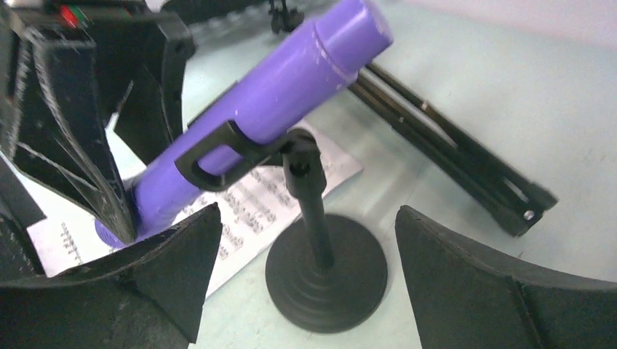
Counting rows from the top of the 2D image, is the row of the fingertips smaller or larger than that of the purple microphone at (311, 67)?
larger
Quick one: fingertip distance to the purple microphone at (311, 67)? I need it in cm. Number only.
6.5
